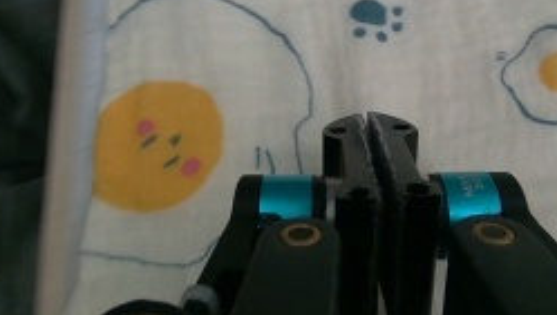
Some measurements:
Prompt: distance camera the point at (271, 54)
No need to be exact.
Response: 5 in.

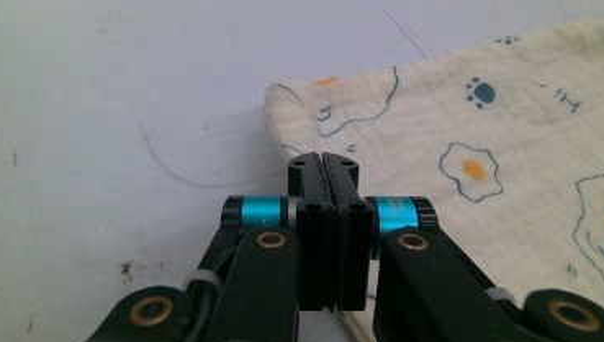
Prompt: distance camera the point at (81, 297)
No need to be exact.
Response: 4 in.

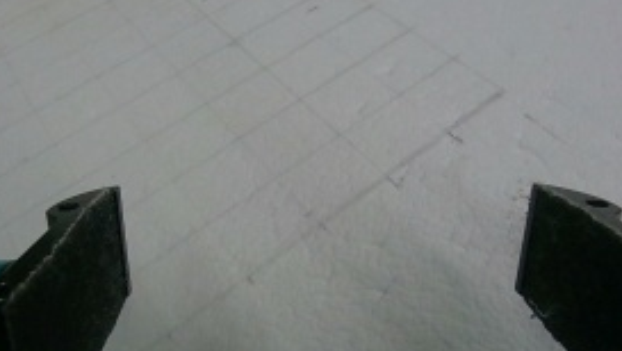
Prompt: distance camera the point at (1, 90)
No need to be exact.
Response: 7 in.

